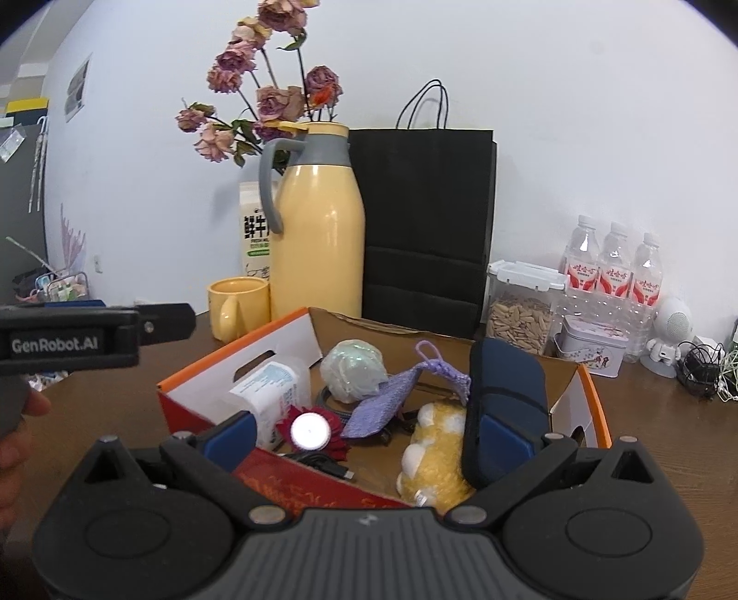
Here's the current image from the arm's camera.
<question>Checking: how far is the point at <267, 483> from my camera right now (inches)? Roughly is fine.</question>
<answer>I'd estimate 8 inches.</answer>
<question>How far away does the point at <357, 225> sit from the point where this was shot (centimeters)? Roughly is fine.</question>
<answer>The point at <357, 225> sits about 46 centimeters away.</answer>
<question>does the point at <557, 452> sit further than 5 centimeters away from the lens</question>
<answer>Yep</answer>
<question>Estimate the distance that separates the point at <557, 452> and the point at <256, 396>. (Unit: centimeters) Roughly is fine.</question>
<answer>Around 22 centimeters.</answer>
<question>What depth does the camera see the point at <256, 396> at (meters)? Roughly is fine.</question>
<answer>Approximately 0.25 meters.</answer>
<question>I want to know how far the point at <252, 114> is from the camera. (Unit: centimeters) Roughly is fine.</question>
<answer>Around 67 centimeters.</answer>
